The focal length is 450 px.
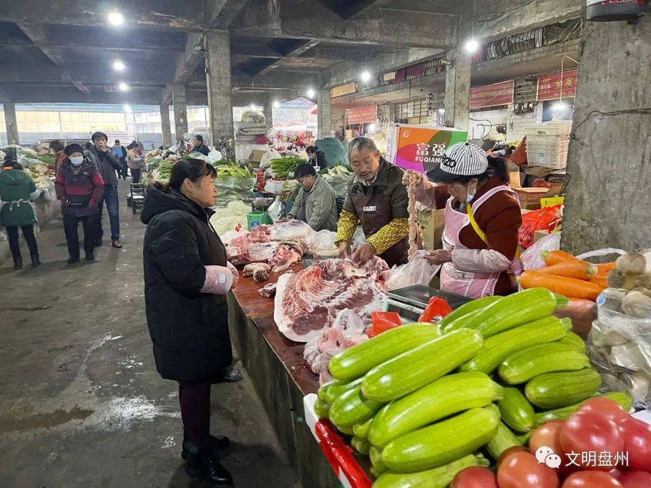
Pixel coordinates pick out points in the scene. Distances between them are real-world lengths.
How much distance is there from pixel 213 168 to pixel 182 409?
60.1 inches

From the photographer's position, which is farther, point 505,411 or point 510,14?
point 510,14

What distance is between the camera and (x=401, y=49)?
13.8 meters

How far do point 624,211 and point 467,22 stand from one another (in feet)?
33.5

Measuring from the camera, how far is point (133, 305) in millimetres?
6172

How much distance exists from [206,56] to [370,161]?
8.19 m

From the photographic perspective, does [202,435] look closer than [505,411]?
No

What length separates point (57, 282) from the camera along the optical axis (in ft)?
23.5

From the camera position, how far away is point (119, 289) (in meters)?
6.86

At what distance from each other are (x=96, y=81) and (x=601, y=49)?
19.7 metres

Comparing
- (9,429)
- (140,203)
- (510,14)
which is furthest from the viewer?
(140,203)

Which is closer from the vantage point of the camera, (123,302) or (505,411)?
(505,411)

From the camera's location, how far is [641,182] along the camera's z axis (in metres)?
2.25

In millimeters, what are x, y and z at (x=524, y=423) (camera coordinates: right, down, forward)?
(529, 479, 1202)

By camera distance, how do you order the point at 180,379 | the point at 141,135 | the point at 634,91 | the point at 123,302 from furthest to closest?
the point at 141,135, the point at 123,302, the point at 180,379, the point at 634,91

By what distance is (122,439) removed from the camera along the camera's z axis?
133 inches

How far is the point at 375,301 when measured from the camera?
3.02m

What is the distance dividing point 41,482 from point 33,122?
44.8 metres

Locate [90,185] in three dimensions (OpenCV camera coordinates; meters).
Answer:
(-4.14, -1.03, 7.96)

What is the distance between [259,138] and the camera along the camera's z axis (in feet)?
42.5

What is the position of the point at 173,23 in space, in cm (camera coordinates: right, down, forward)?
(-324, -471, 962)

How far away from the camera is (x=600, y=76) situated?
236 cm

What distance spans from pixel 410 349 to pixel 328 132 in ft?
61.2
